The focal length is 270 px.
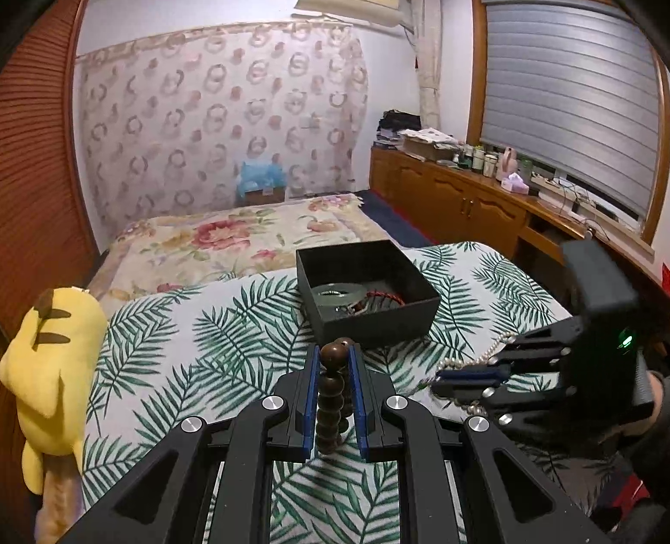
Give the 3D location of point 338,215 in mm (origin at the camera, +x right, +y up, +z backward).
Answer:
(18, 284, -1318)

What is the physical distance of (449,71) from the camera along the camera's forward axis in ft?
5.17

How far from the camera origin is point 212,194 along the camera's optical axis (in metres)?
1.86

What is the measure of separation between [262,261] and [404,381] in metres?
0.76

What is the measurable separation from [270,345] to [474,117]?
6.972 ft

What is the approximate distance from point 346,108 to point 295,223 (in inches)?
52.87

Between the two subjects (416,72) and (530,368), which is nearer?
(530,368)

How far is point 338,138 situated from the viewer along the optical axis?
2.02 metres

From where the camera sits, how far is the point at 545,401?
0.368 ft

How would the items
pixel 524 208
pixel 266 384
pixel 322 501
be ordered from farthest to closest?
pixel 524 208 → pixel 266 384 → pixel 322 501

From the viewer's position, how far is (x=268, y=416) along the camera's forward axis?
2.58 inches

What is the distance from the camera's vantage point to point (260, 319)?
29.7cm

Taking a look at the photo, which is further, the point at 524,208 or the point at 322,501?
the point at 524,208

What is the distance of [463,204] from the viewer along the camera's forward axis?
1452 millimetres

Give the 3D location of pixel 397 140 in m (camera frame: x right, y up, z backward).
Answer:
(0.504, 1.080, -1.951)

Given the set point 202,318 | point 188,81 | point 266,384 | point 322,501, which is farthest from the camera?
point 188,81

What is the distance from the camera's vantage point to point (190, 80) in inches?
51.94

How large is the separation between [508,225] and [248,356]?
4.640ft

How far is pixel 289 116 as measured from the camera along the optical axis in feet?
5.90

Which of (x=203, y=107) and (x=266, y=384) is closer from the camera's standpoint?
(x=266, y=384)

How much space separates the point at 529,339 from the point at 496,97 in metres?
2.06

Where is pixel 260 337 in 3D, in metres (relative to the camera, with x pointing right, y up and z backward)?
(-0.082, -0.070, -0.275)

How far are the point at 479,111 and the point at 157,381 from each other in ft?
7.43
